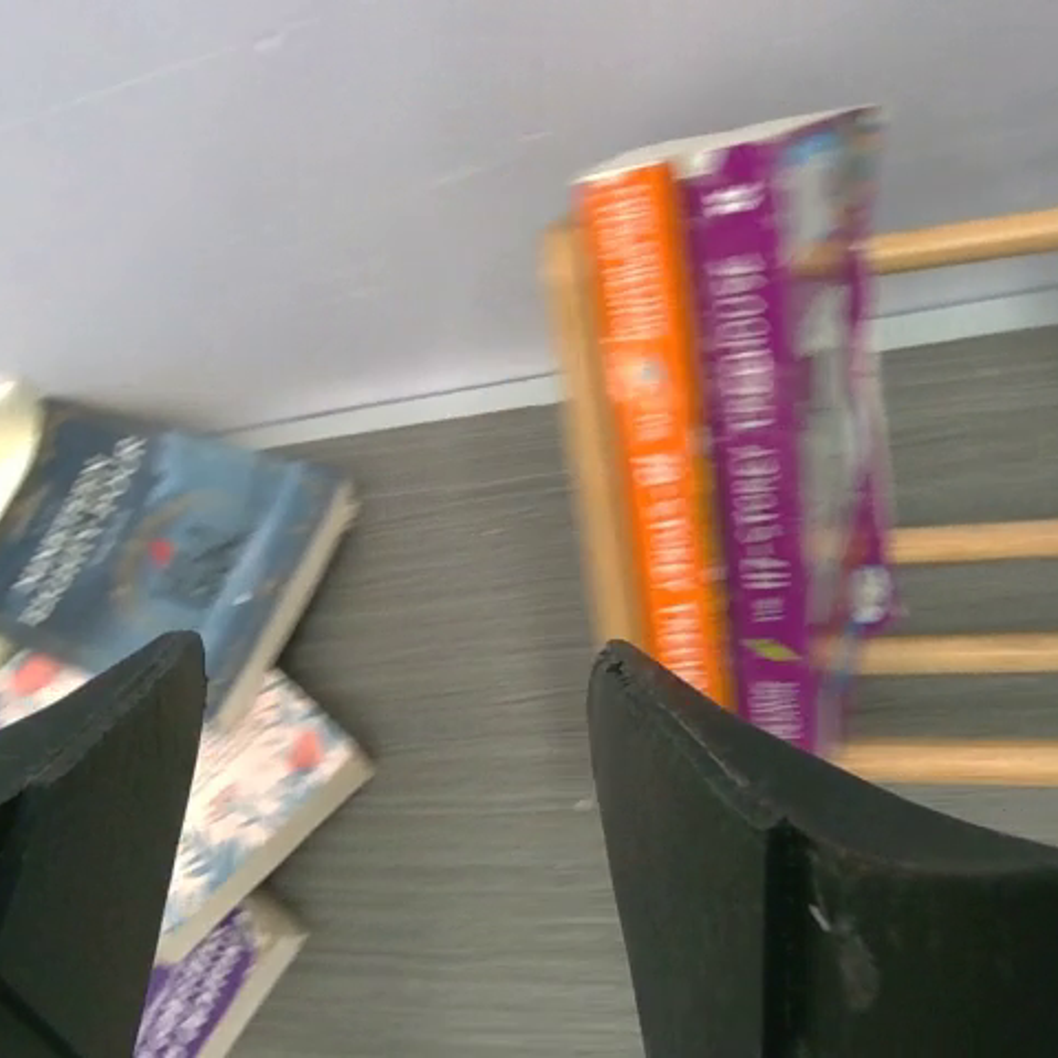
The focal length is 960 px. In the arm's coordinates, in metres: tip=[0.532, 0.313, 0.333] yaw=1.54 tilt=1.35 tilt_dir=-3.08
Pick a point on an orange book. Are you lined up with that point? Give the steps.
Orange book: at (644, 422)
Spot straight below the gripper: (668, 877)
Gap right in the image: about 0.033 m, ignoring height (the point only appears left of the landing spot because of the viewpoint)
Gap up in the image: about 0.096 m
Image right, in the arm's axes = (cos(yaw), sin(yaw)) = (cos(1.54), sin(1.54)) = (0.031, 1.000)
Image up, in the arm's axes = (-sin(yaw), cos(yaw)) = (-1.000, 0.031)
Move = gap right * image right + gap up * image up = 0.033 * (0.031, 1.000) + 0.096 * (-1.000, 0.031) = (-0.095, 0.036) m
Goal = tip + move = (0.532, 0.313) + (-0.095, 0.036) = (0.437, 0.349) m
Length of the move = sqrt((-0.095)^2 + 0.036^2) = 0.102 m
Lined up (within 0.02 m)? 0.102 >= 0.02, so no
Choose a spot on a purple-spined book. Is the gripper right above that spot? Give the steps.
Purple-spined book: at (776, 422)
Spot straight below the gripper: (668, 877)
Gap right in the image: about 0.067 m
Gap up in the image: about 0.091 m
Image right, in the arm's axes = (cos(yaw), sin(yaw)) = (cos(1.54), sin(1.54)) = (0.031, 1.000)
Image up, in the arm's axes = (-sin(yaw), cos(yaw)) = (-1.000, 0.031)
Move = gap right * image right + gap up * image up = 0.067 * (0.031, 1.000) + 0.091 * (-1.000, 0.031) = (-0.089, 0.070) m
Goal = tip + move = (0.532, 0.313) + (-0.089, 0.070) = (0.443, 0.383) m
Length of the move = sqrt((-0.089)^2 + 0.070^2) = 0.113 m
Lined up (within 0.02 m)? 0.113 >= 0.02, so no
